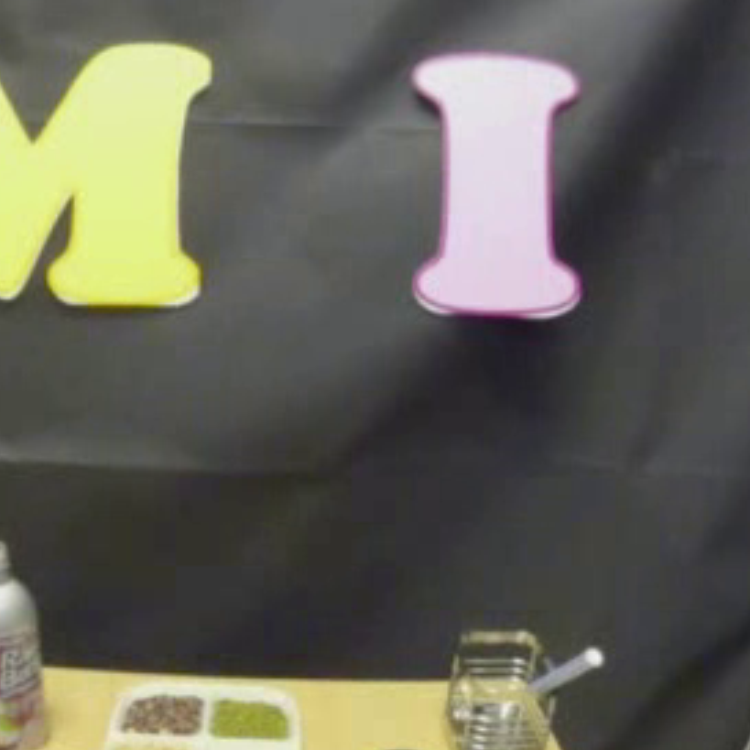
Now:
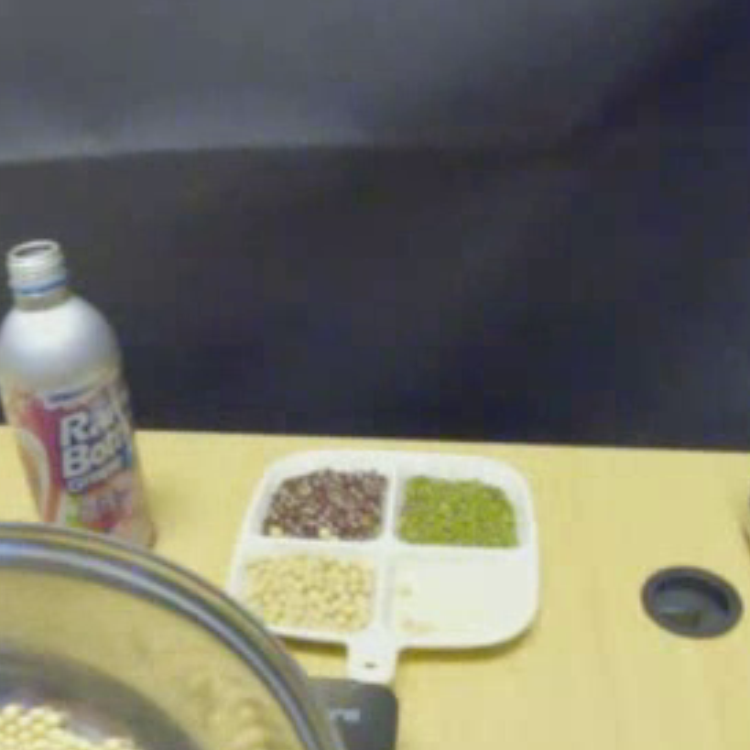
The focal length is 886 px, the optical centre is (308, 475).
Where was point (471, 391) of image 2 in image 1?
[262, 639]
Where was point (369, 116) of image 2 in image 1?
[197, 449]
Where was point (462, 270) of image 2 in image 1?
[257, 555]
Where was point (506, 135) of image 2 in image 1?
[289, 464]
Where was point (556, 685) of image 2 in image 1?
out of view
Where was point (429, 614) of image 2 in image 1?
out of view
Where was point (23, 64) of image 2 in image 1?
out of view
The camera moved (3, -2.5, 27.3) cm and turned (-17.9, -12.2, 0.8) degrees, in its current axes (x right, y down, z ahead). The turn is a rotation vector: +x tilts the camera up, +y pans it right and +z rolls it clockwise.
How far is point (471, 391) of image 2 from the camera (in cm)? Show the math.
Match in image 1: (262, 639)
Lens distortion: too large to triangulate
Depth ≈ 67.0 cm
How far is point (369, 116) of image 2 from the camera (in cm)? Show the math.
Match in image 1: (197, 449)
Lens distortion: too large to triangulate
Depth ≈ 54.0 cm
